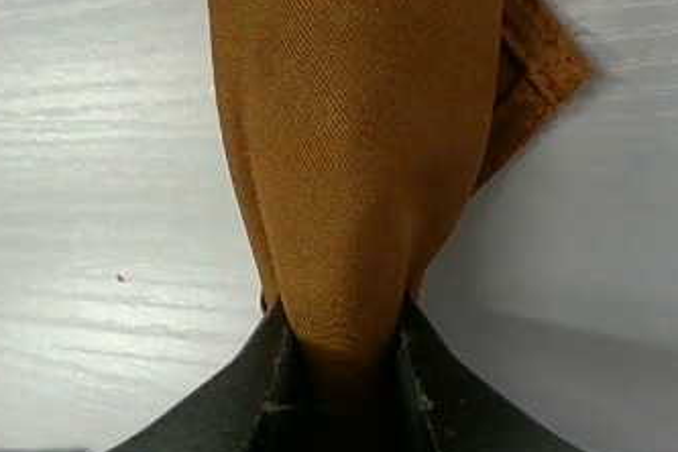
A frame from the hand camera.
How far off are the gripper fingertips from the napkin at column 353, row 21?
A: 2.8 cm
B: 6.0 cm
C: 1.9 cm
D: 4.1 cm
B
